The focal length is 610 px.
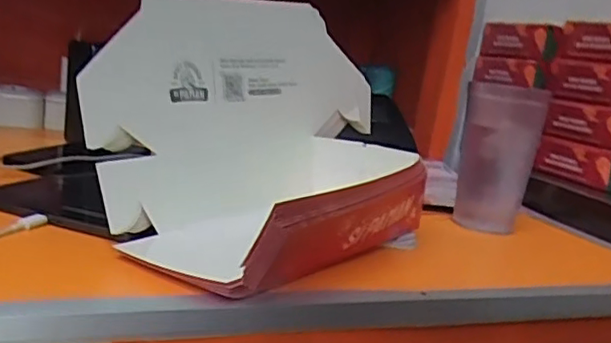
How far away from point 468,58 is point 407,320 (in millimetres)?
645

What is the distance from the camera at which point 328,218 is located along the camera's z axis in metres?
0.38

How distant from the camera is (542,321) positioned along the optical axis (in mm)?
455

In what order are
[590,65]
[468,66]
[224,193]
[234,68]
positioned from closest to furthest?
[234,68] < [224,193] < [468,66] < [590,65]

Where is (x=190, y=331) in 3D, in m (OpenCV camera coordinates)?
(-0.067, 0.093, 0.352)

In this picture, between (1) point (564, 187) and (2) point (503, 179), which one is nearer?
(2) point (503, 179)

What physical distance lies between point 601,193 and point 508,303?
64.8 cm

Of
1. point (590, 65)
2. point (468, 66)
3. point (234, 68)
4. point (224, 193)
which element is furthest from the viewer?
point (590, 65)

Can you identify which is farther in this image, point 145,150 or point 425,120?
point 425,120

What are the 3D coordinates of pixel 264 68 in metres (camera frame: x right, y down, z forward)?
(-0.037, -0.092, 0.543)

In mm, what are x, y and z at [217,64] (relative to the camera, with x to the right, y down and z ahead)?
(-72, -88, 497)

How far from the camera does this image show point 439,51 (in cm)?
90.8

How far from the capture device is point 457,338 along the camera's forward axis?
1.405ft

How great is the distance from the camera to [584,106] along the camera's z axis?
1.03 m

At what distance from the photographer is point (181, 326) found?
0.35 metres

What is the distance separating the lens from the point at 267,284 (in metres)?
0.39

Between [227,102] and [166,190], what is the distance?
153 mm

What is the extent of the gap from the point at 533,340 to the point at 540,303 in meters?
0.03

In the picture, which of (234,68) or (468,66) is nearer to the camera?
(234,68)

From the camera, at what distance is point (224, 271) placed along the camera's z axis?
721mm

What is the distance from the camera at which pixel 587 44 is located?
1093 millimetres

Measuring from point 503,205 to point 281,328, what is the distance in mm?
342

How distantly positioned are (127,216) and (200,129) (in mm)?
161
